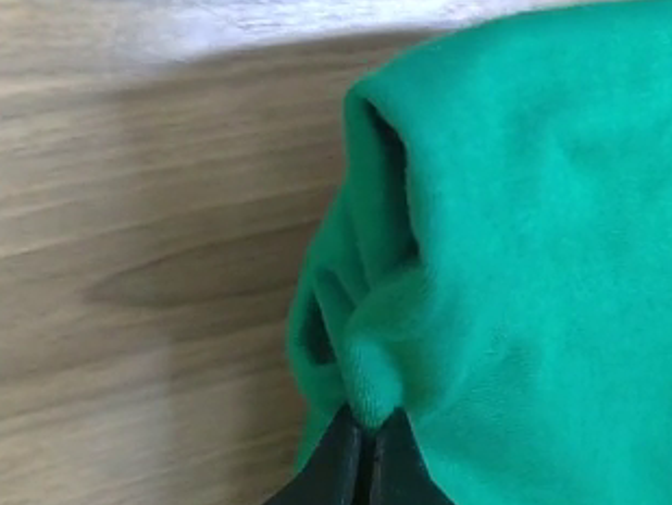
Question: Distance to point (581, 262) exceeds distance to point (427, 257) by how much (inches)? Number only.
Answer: 1.5

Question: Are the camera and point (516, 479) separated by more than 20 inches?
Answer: No.

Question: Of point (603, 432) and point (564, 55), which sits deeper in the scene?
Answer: point (603, 432)

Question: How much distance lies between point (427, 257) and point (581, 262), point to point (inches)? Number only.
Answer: 2.1

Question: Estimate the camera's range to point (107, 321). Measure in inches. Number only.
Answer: 7.1

